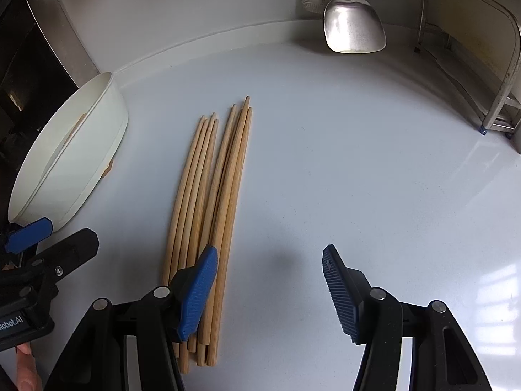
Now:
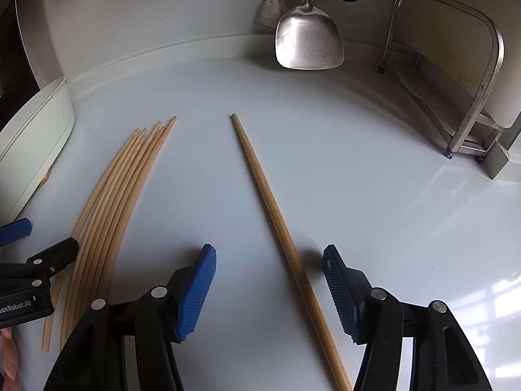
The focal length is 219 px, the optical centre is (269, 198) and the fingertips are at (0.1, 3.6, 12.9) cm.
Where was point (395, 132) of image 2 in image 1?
[433, 111]
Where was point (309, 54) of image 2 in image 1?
[355, 38]
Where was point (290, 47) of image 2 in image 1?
[338, 33]
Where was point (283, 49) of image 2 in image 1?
[331, 35]
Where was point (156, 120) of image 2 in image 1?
[227, 103]
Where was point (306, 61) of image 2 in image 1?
[353, 45]
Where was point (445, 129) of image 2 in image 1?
[479, 108]
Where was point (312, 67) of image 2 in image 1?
[360, 51]
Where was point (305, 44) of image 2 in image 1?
[351, 30]
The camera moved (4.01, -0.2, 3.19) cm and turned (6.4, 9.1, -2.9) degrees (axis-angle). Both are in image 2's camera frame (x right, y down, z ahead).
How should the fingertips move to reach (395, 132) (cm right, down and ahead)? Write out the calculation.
In image 1: (433, 111)
Lens distortion: too large to triangulate
Depth ≈ 19.4 cm
Right of the camera ≈ 13.1 cm
Down from the camera ≈ -6.9 cm
From the fingertips = (right, down, depth) - fingertips = (13.1, -6.9, 19.4) - (0.1, 3.6, 12.9) = (13.0, -10.5, 6.5) cm
Between the fingers? no
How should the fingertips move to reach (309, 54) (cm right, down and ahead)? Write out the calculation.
In image 1: (355, 38)
Lens distortion: too large to triangulate
Depth ≈ 23.8 cm
Right of the camera ≈ 5.2 cm
Down from the camera ≈ -18.9 cm
From the fingertips = (right, down, depth) - fingertips = (5.2, -18.9, 23.8) - (0.1, 3.6, 12.9) = (5.1, -22.5, 10.9) cm
Between the fingers? no
